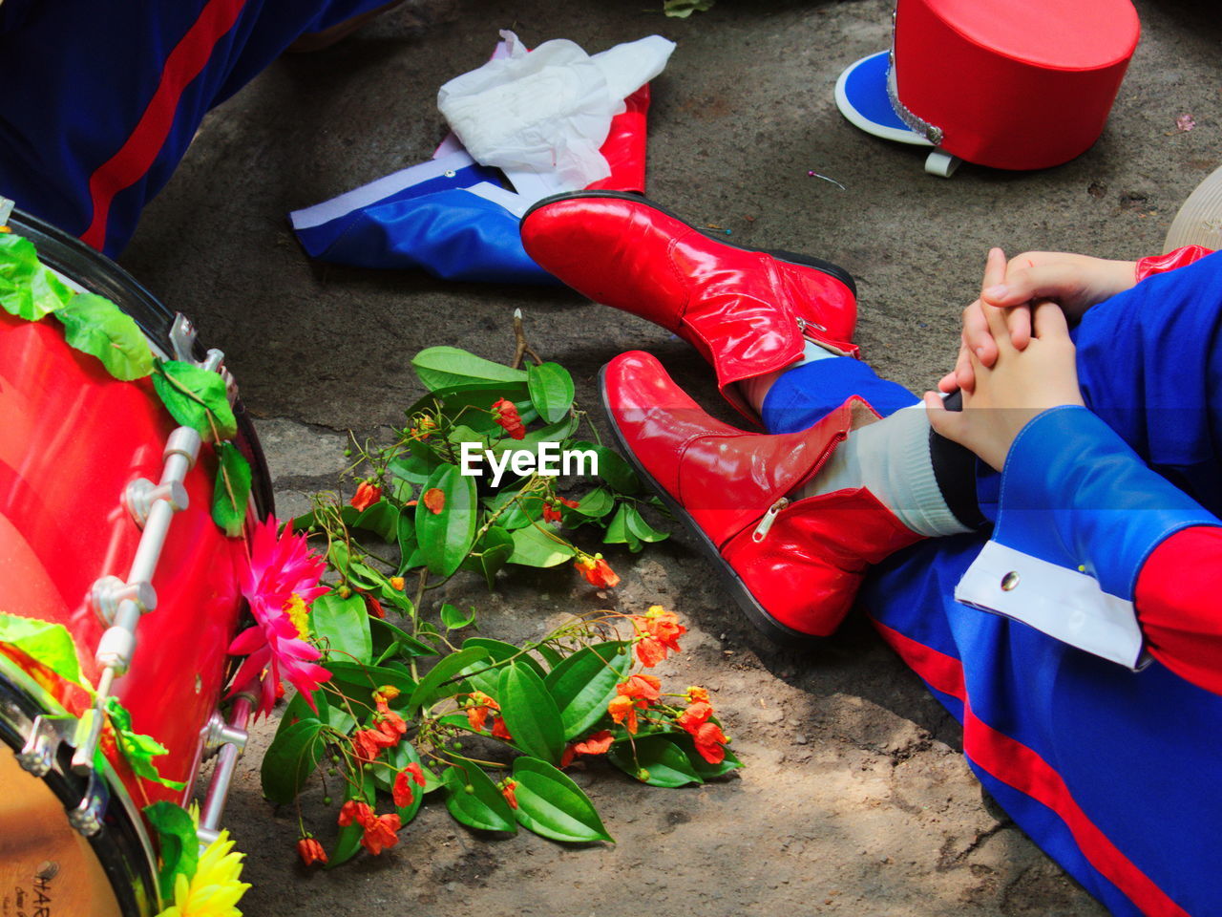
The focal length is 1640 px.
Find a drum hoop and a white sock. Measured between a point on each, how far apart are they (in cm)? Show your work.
Drum hoop: pixel (143, 315), depth ≈ 86.2 cm
White sock: pixel (891, 472), depth ≈ 98.8 cm
Gap across the image ≈ 42.3 cm
Depth gap = 98.8 − 86.2 = 12.6 cm
Distance = √(gap across the image² + depth gap²) = √(42.3² + 12.6²) = 44.1 cm
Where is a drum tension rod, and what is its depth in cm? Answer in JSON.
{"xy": [132, 599], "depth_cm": 77.2}
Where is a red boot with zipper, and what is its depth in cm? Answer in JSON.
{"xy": [693, 282], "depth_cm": 122.5}
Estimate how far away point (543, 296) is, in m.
1.375
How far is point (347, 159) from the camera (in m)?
1.528
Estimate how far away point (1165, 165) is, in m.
1.486
